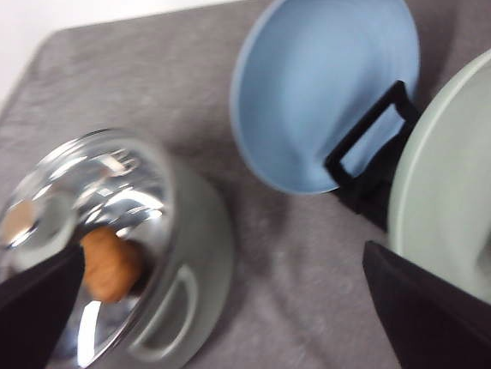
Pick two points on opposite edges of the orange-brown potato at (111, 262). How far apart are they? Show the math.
Physical size ≈ 7.7 cm
Endpoints: (109, 229), (114, 301)
Size in the image = √((114 − 109)² + (301 − 229)²) = 72 px
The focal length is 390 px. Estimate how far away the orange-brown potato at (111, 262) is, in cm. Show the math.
Distance from the camera = focal length × physical size ÷ size in the image = 390 × 7.7 ÷ 72 = 41.7 cm
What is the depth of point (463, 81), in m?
0.224
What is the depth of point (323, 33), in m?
0.351
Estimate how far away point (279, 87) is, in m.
0.354
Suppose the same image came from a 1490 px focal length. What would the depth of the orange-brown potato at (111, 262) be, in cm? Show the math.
Distance from the camera = focal length × physical size ÷ size in the image = 1490 × 7.7 ÷ 72 = 159.3 cm
